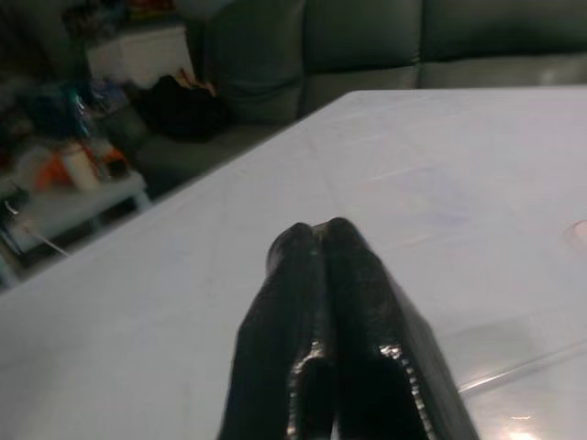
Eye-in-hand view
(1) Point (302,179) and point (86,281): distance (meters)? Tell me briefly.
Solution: Roughly 0.221 metres in a straight line.
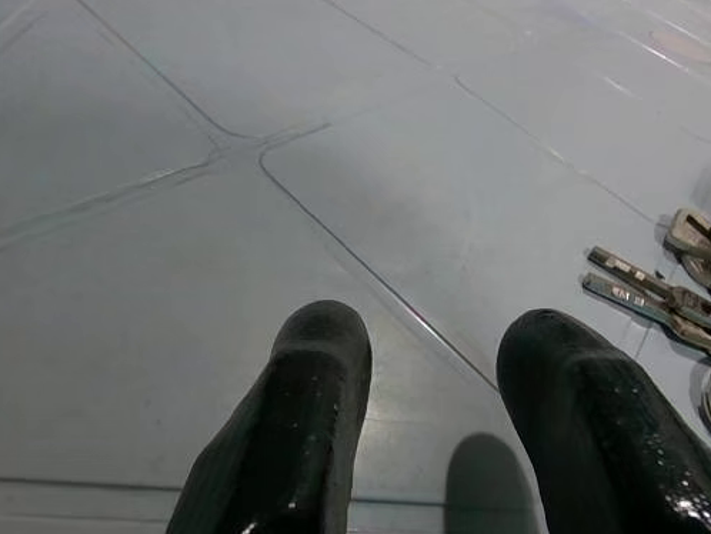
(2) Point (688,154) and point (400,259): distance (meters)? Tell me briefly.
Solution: Roughly 0.176 metres in a straight line.
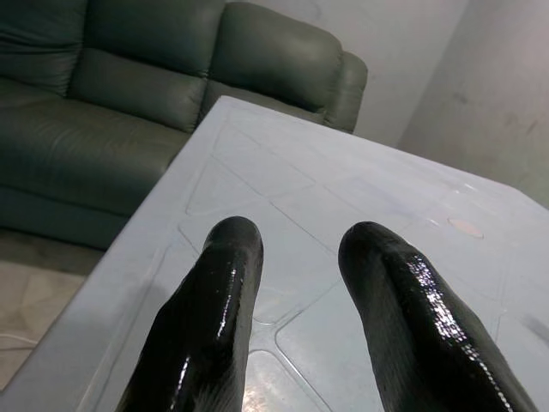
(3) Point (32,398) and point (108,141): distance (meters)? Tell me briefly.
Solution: Roughly 0.995 metres in a straight line.
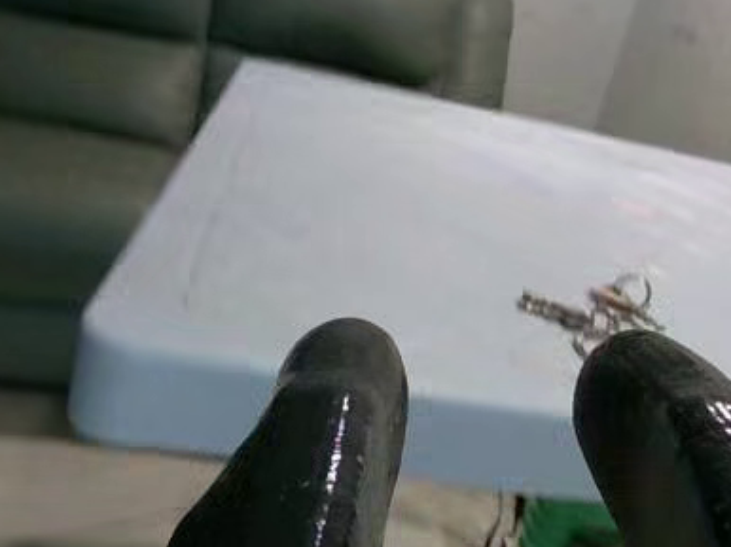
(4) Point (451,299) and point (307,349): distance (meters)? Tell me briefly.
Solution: Roughly 0.295 metres in a straight line.
